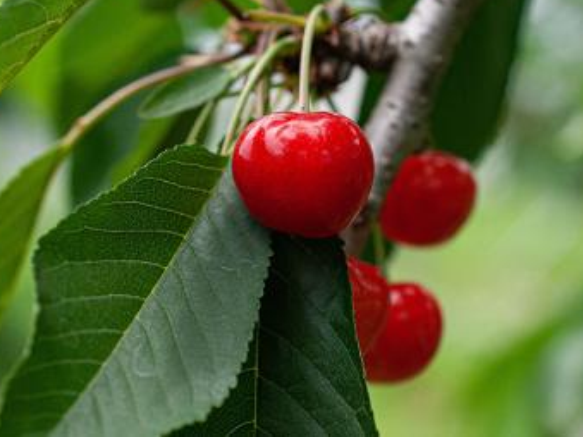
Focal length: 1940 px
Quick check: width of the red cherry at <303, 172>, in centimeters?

The red cherry at <303, 172>: about 2.2 cm.

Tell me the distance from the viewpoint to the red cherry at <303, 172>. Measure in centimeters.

Estimated at 30.3 cm.

